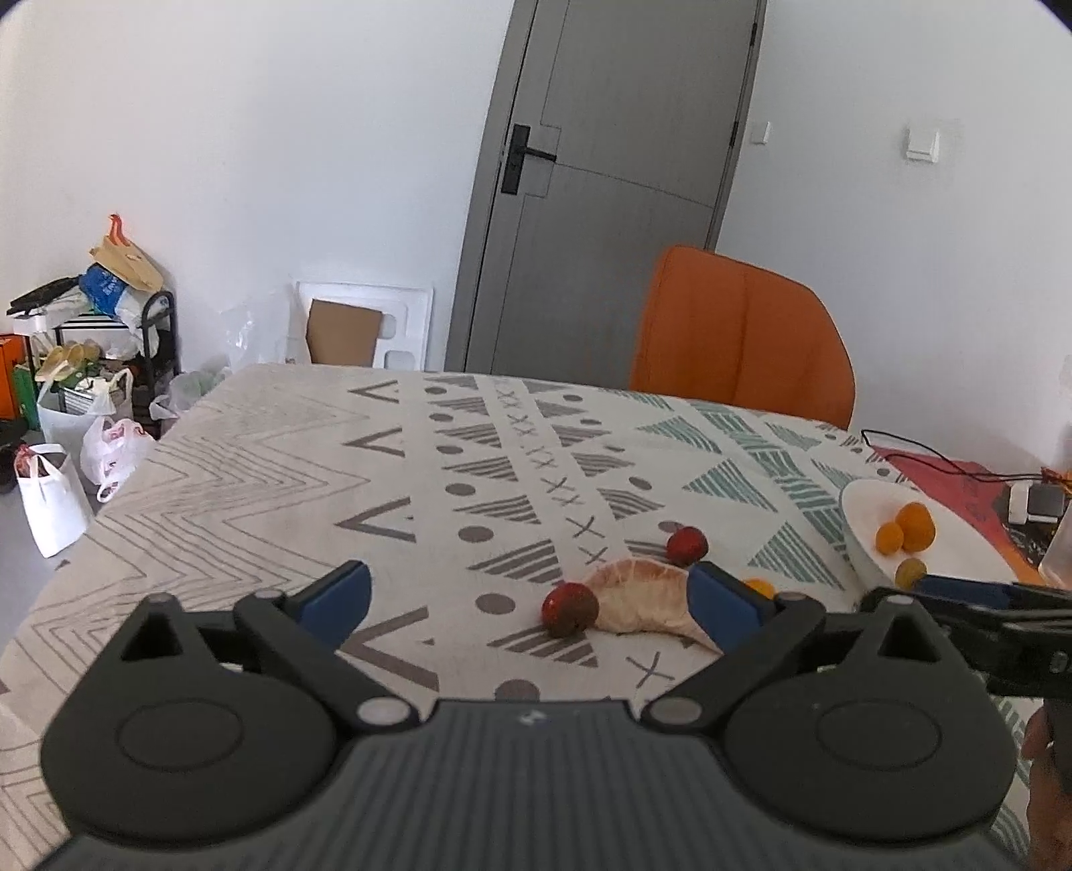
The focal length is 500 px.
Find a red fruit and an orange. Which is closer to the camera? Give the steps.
Red fruit: at (687, 545), depth ≈ 26.4 cm
Orange: at (913, 518), depth ≈ 31.1 cm
Compare the depths: 26.4 < 31.1
Closer: red fruit
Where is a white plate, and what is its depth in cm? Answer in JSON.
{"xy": [872, 506], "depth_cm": 33.0}
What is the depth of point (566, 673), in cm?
19.6
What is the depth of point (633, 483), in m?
0.337
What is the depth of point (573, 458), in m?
0.353
